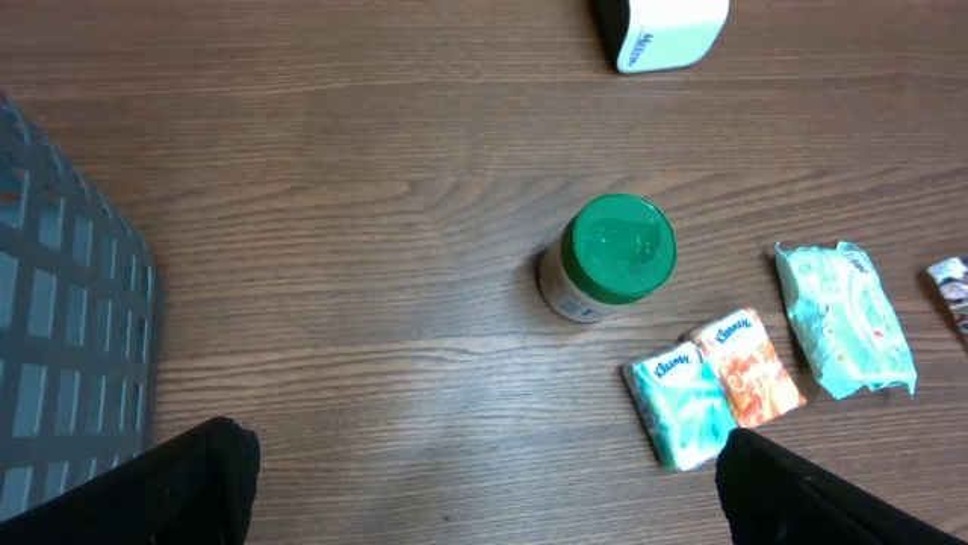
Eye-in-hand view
[request] How far into the scene is the green cap, counting from the camera in inches? No need to be exact.
[reply] 11 in
[request] How wide do my fingers need to spread to hold the teal packet at (673, 385) in inches? No need to be exact.
[reply] 2 in
[request] Give me the depth of the teal packet at (673, 385). Use inches. No need to be exact.
[reply] 13 in
[request] Tell me the width of the green cap in the real world. Use inches. No need to be exact.
[reply] 3 in
[request] Could you work out the distance between the teal packet at (673, 385) and the green cap at (620, 239) in inches? No need to be exact.
[reply] 4 in
